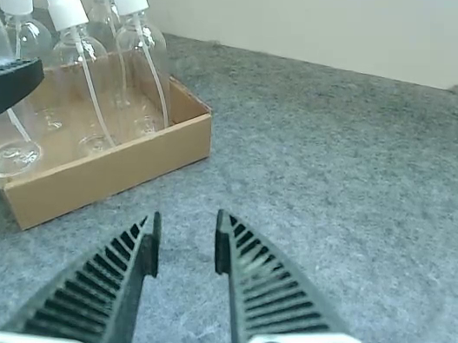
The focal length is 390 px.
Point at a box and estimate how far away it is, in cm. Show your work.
Pixel: (63, 183)
Opposite edges: (7, 201), (208, 108)
Span in pixels = √((208 - 7)² + (201 - 108)²) = 221 px
Physical span ≈ 15.3 cm
Depth = focal length × physical span / span in pixels = 390 × 15.3 / 221 = 27.0 cm
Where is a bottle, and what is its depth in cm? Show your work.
Pixel: (140, 42)
Opposite edges: (116, 44), (163, 36)
Span in pixels = √((163 - 116)² + (44 - 36)²) = 48 px
Physical span ≈ 3.5 cm
Depth = focal length × physical span / span in pixels = 390 × 3.5 / 48 = 28.4 cm
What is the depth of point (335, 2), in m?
0.40
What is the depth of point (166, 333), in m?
0.21
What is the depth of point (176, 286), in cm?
22.8
